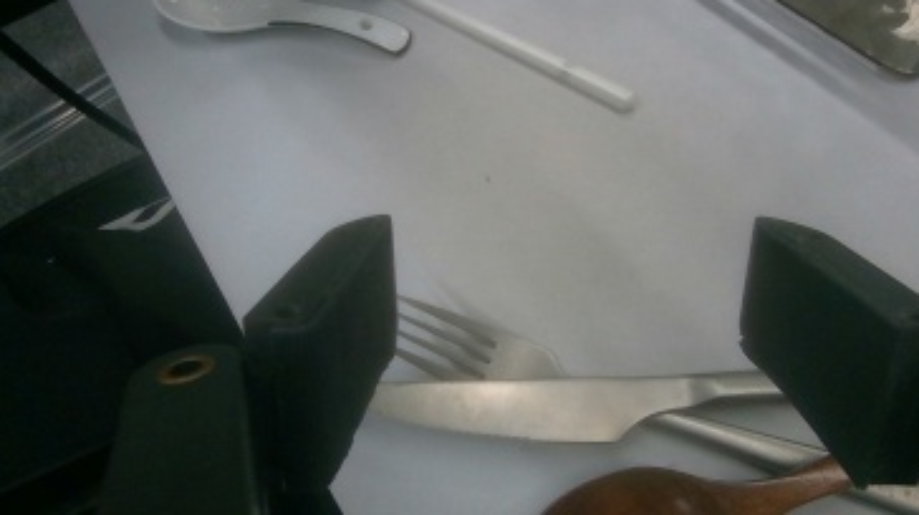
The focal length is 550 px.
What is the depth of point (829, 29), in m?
0.234
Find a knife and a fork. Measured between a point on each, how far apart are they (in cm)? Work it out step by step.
Knife: pixel (581, 410), depth ≈ 17.4 cm
Fork: pixel (480, 354), depth ≈ 18.9 cm
Gap across the image ≈ 3.6 cm
Depth gap = 18.9 − 17.4 = 1.5 cm
Distance = √(gap across the image² + depth gap²) = √(3.6² + 1.5²) = 3.9 cm
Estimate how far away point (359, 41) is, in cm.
26.8
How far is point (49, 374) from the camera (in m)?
0.223
